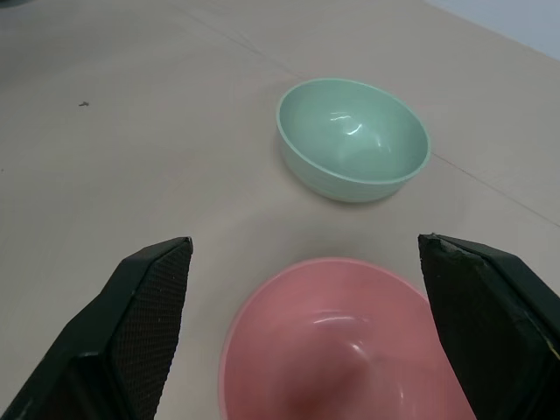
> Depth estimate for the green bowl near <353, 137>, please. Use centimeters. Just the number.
33.2
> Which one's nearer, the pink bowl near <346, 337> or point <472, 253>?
point <472, 253>
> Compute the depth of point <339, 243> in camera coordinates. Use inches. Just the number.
10.9
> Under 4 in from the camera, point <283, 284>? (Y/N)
N
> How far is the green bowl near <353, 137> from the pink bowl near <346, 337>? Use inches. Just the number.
7.5
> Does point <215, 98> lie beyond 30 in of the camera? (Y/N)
N
